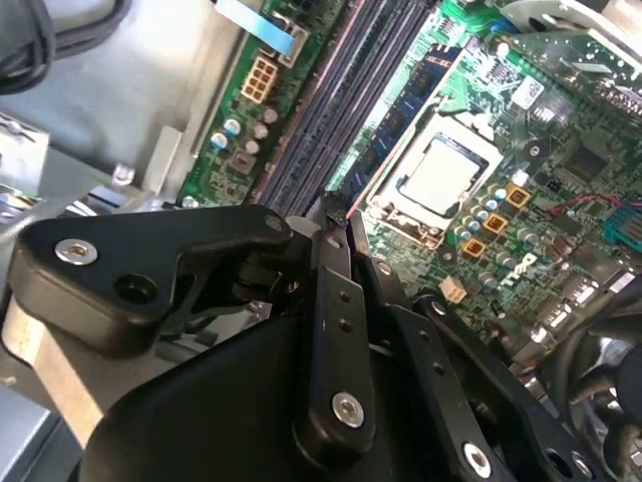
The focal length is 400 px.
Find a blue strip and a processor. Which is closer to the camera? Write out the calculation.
Blue strip: pixel (417, 99), depth ≈ 14.2 cm
Processor: pixel (438, 173), depth ≈ 21.2 cm
Depths: 14.2 < 21.2
Closer: blue strip
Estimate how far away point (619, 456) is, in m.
0.166
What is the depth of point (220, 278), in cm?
10.2
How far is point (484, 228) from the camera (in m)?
0.231
